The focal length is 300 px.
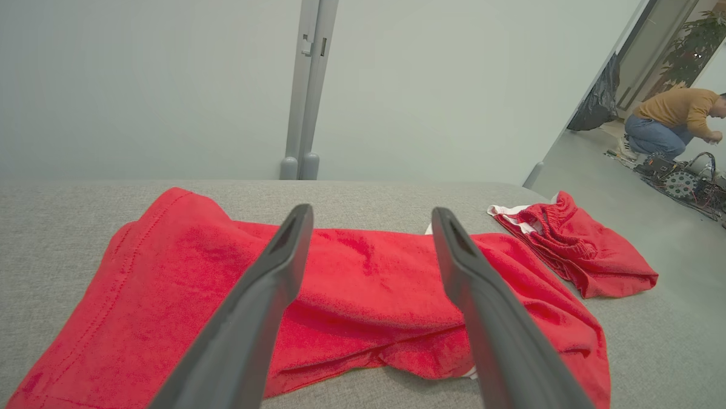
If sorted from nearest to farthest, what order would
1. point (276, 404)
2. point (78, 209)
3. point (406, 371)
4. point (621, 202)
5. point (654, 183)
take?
point (276, 404) → point (406, 371) → point (78, 209) → point (621, 202) → point (654, 183)

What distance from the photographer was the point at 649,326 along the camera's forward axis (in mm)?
327

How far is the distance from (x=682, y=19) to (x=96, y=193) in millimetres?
4629

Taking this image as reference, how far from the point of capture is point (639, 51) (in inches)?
121.60

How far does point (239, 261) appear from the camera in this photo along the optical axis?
7.72 inches

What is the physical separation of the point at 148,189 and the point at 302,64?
0.383 metres

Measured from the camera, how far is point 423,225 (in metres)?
0.359

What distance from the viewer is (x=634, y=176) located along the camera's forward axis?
228.3cm

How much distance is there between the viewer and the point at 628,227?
4.807 feet

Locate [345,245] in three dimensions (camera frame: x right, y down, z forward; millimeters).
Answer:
(-16, 35, 256)

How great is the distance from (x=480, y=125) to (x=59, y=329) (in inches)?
37.19

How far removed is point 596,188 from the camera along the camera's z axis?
180.2 cm

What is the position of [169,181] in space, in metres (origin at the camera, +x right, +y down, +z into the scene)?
(-0.227, -0.027, 0.343)

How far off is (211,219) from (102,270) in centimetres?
7.7

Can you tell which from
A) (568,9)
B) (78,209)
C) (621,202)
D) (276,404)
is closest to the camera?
(276,404)

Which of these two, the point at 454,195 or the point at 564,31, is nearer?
the point at 454,195

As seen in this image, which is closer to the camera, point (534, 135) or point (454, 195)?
point (454, 195)

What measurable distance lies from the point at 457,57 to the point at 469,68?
5.4 cm

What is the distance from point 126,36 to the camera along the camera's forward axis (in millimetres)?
430

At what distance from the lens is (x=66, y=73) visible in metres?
0.425

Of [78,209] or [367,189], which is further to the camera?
[367,189]

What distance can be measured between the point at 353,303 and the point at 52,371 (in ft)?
0.555

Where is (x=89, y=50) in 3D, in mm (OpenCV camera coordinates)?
(-414, -233, 421)
